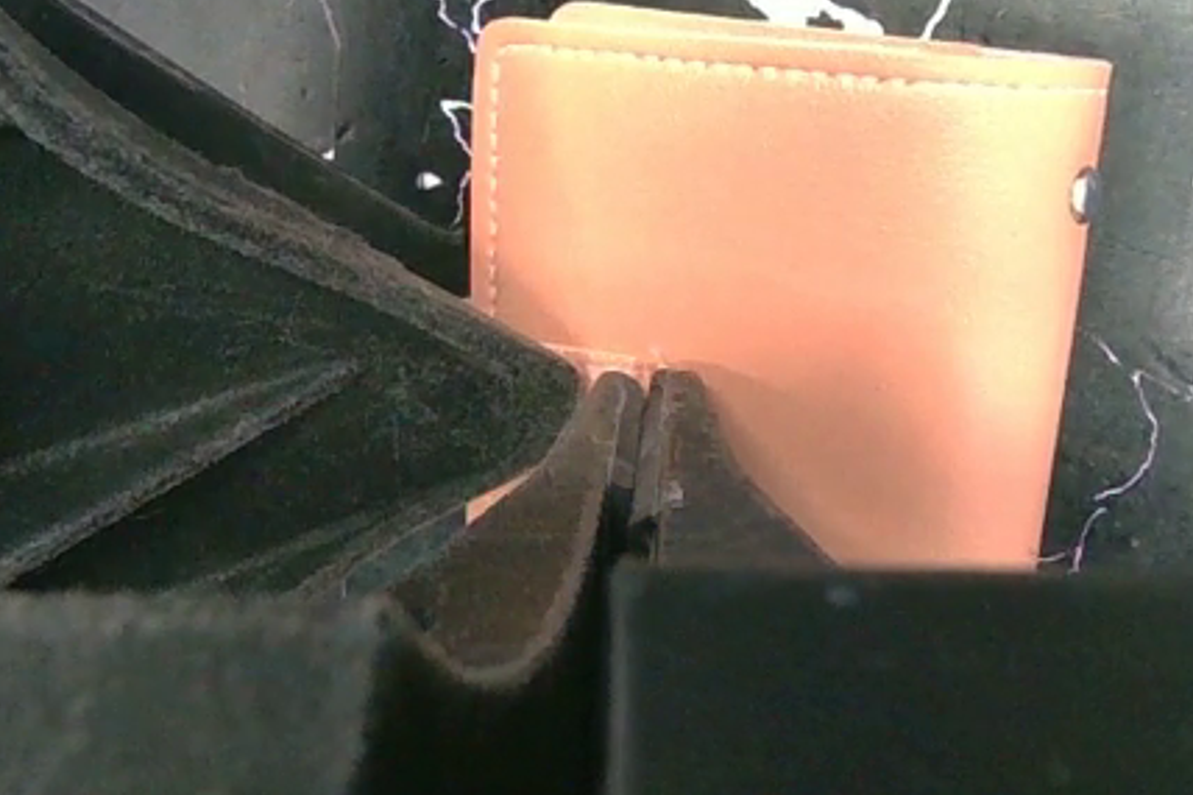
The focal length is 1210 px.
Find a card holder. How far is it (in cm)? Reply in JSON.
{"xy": [779, 202], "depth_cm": 14.6}
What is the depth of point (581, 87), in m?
0.150
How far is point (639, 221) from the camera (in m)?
0.151
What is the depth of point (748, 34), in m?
0.146
